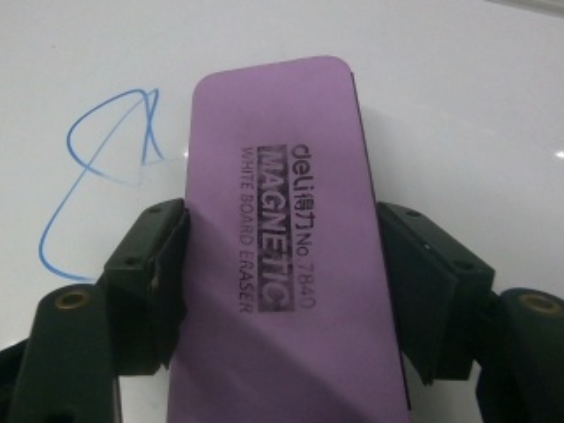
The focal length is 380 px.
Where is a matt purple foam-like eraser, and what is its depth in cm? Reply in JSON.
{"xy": [286, 356], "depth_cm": 7.6}
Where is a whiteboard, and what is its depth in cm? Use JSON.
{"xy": [30, 92], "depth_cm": 18.1}
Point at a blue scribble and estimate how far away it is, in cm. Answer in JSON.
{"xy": [148, 96], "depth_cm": 16.7}
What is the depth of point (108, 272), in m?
0.069
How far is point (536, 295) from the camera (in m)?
0.065
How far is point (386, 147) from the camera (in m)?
0.137
